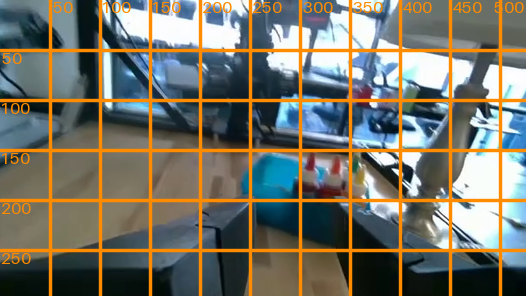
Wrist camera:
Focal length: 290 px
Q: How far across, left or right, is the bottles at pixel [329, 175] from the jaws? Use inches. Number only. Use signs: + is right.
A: +2.7
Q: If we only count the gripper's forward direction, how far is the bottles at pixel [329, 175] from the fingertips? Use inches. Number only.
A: 9.9
